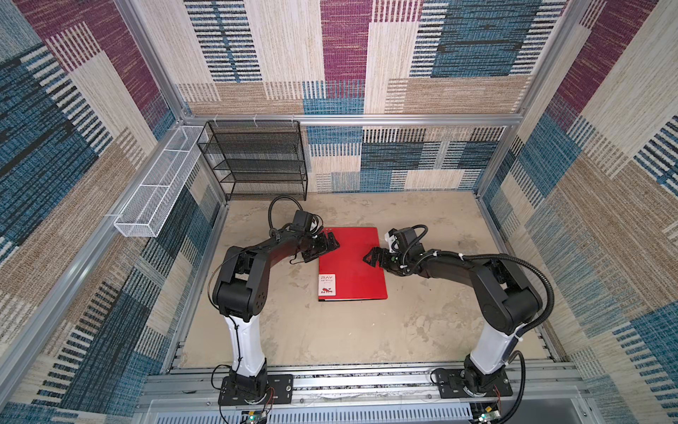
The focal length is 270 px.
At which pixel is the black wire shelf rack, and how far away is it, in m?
(251, 160), 1.123 m
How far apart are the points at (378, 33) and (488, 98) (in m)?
0.46
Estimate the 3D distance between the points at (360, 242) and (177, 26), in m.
0.91
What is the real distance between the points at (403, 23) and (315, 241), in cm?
68.8
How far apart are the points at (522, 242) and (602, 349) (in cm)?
39.3
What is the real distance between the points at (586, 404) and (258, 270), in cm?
94.1
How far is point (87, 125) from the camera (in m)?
0.60
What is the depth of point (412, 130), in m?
1.04
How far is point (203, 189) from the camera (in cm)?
112.1
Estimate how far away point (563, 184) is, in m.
0.80
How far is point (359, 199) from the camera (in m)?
1.22
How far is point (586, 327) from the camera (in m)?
0.74
